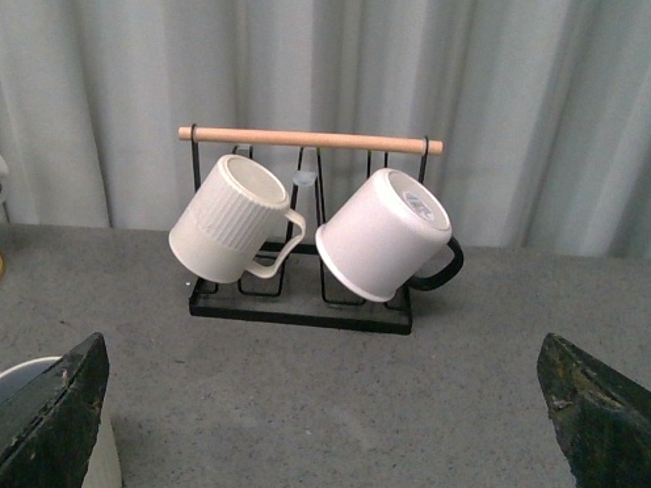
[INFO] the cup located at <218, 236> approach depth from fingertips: 12.6 inches.
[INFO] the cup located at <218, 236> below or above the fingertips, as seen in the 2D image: Above.
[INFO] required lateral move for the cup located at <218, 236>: Left.
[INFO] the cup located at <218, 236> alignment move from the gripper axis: 2.1 inches to the left, 6.6 inches down.
